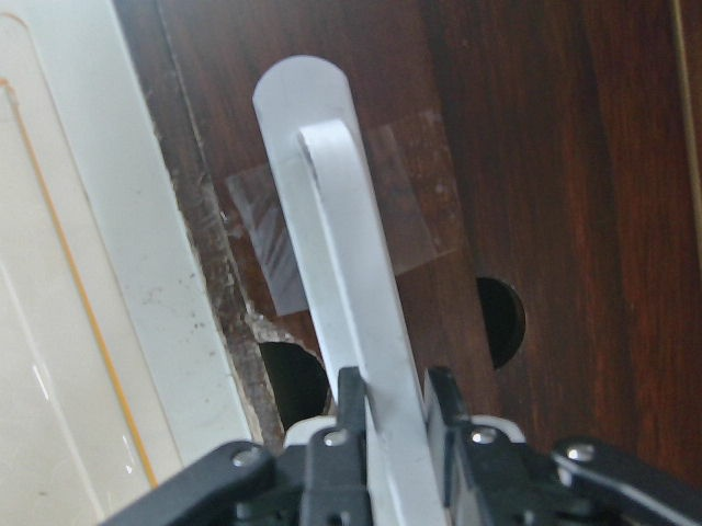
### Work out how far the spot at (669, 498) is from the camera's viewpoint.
3.5 inches

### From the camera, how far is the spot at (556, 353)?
8.0 inches

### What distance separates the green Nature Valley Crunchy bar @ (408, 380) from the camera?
not in this picture

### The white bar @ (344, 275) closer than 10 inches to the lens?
yes

